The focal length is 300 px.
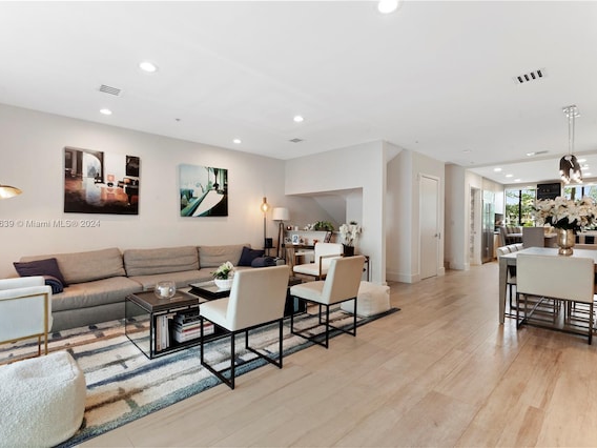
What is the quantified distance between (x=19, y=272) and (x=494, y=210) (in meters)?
11.9

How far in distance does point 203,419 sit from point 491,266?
8860 mm

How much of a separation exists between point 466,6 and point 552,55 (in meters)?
1.19

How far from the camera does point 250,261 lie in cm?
551

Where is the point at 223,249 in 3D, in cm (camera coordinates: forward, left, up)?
(543, 133, -46)

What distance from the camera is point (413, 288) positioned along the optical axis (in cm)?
551

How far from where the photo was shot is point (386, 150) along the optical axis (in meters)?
5.48

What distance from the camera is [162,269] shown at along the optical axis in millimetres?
4641

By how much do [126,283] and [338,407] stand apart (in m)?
3.10

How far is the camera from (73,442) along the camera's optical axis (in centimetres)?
171

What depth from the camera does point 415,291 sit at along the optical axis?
17.3 ft

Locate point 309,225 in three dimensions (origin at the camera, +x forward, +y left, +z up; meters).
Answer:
(7.12, -0.27, -0.04)

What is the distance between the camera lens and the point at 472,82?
3.10 meters

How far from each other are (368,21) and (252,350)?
2881mm

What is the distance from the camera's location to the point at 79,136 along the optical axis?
436cm

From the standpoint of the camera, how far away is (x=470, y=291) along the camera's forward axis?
5.34 metres

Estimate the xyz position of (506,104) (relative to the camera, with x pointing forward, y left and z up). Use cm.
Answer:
(365, -251, 144)

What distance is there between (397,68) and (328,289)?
7.22ft

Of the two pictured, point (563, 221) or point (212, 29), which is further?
point (563, 221)

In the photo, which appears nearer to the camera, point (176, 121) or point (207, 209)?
point (176, 121)

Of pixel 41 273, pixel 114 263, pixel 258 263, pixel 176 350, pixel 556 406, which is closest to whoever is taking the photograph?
pixel 556 406

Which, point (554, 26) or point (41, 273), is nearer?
point (554, 26)

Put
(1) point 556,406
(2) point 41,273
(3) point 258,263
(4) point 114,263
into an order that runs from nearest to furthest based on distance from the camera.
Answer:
(1) point 556,406
(2) point 41,273
(4) point 114,263
(3) point 258,263
